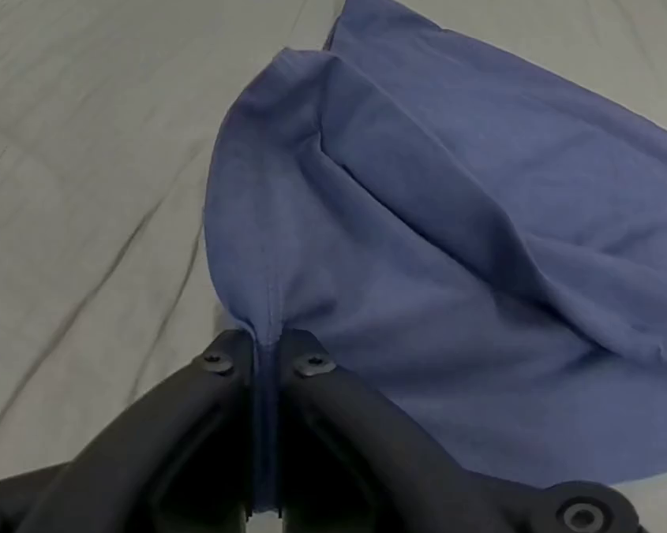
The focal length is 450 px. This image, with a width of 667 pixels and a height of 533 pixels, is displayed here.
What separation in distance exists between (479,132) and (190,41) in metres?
0.183

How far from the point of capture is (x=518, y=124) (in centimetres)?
26.3

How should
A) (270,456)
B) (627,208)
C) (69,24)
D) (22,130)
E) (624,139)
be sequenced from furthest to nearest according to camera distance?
(624,139), (627,208), (69,24), (22,130), (270,456)

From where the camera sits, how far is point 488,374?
7.97 inches

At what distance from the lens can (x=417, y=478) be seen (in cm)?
6.7

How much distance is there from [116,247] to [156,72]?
0.107 m

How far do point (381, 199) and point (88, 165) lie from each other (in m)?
0.145

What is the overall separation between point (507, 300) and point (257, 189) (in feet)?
0.440

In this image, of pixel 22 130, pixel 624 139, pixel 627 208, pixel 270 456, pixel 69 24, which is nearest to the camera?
pixel 270 456

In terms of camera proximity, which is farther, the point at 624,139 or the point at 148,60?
the point at 624,139

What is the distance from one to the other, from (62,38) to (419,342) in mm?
257

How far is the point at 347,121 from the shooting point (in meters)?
0.228

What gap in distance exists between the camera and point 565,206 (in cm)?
24.8

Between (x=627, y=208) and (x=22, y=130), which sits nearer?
(x=22, y=130)

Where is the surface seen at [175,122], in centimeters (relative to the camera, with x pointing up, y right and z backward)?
(7.2, -8.1, -21.0)

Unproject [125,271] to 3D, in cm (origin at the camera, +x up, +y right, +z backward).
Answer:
(-0.6, -8.8, -17.9)

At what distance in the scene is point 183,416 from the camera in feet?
0.256

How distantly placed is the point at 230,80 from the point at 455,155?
0.133m

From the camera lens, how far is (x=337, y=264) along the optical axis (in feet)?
0.657

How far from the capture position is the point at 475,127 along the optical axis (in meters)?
0.253

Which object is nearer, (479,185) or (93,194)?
(93,194)

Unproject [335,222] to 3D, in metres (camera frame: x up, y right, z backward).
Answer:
(0.020, 0.001, -0.208)

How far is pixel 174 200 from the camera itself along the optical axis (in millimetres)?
197
